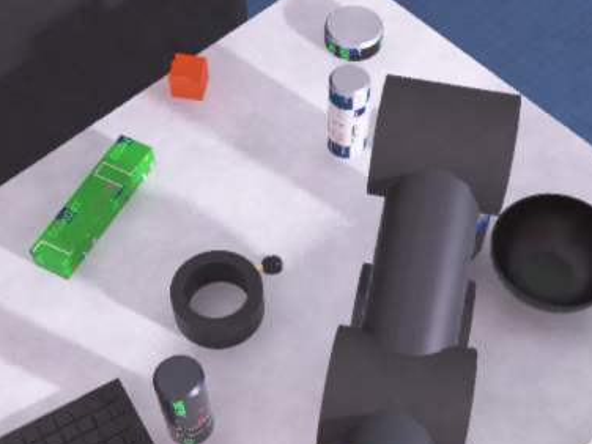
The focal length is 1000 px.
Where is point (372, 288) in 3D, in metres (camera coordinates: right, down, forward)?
(0.064, 0.056, 0.841)

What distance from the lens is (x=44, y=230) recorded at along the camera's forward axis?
4.100 feet

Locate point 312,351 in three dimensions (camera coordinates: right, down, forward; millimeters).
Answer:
(20, 156, 1194)

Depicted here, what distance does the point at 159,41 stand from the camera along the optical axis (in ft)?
5.86

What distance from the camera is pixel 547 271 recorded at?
1.25m

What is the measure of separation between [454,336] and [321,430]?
13.6cm

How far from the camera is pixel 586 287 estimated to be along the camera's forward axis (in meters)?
1.23

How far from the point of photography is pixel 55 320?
1.22 m

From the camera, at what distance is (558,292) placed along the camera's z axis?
1231 mm

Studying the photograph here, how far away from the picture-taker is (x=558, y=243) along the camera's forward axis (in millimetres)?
1266

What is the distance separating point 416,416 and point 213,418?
0.41 m

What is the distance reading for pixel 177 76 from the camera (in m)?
1.38

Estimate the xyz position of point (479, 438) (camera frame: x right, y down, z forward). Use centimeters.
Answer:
(21.0, 24.8, 113.1)

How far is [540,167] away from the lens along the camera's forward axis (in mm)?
1342
